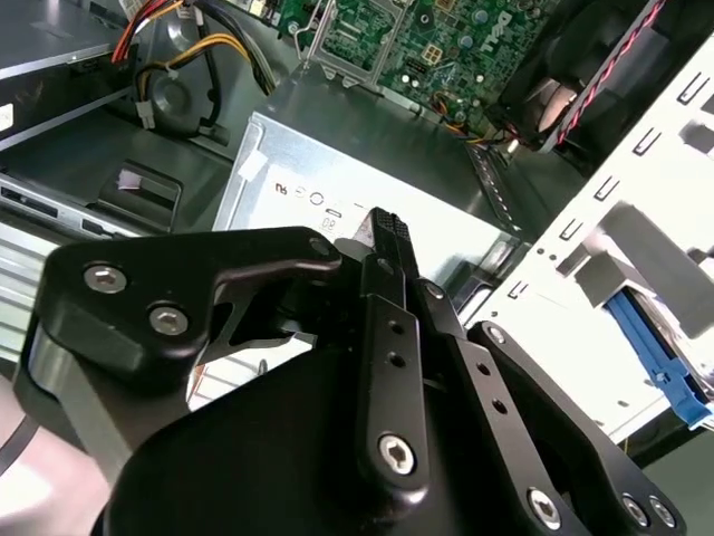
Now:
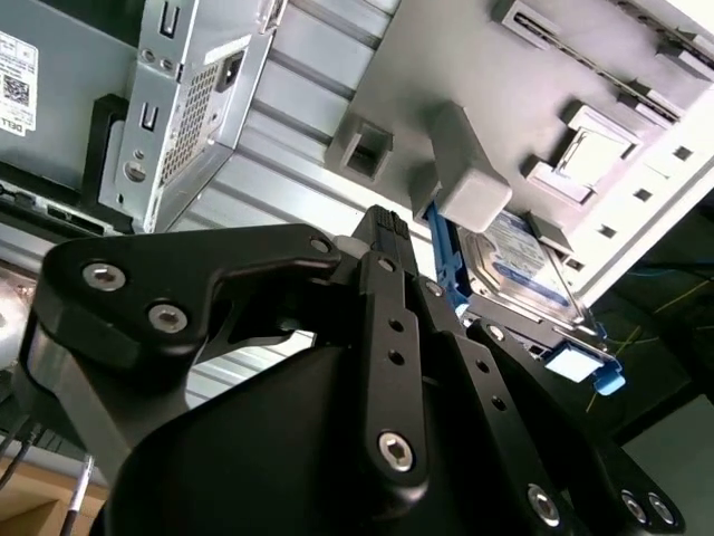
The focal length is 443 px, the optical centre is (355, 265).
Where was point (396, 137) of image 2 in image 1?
hidden
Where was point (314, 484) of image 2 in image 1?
on the gripper
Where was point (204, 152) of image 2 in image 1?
hidden
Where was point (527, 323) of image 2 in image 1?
out of view
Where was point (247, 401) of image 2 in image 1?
on the gripper
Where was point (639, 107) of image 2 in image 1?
out of view
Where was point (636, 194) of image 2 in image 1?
out of view
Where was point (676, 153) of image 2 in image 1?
out of view
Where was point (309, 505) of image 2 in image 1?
on the gripper
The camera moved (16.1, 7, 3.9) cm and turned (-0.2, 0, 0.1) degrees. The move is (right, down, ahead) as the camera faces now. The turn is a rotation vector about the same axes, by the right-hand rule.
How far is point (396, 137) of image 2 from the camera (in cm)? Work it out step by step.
Same point in image 1: hidden, so can't triangulate
Depth by eye ≈ 34.2 cm
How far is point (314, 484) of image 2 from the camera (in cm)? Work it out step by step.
Same point in image 1: it moves with the camera, so can't triangulate
Depth by eye ≈ 6.3 cm
